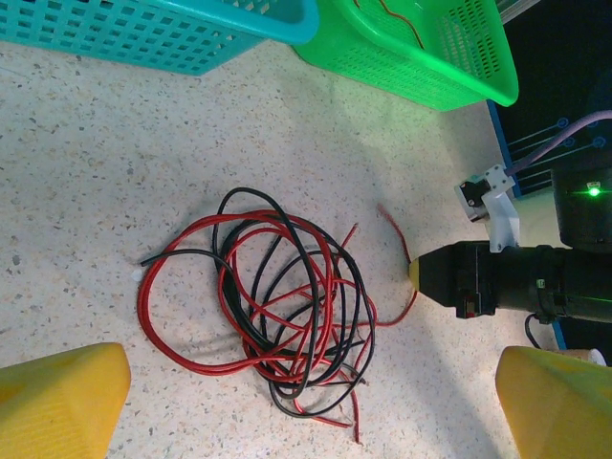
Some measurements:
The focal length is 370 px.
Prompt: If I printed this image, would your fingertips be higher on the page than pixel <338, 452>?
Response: yes

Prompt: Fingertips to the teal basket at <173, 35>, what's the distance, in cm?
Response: 22.6 centimetres

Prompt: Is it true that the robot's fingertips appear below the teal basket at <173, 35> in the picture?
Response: yes

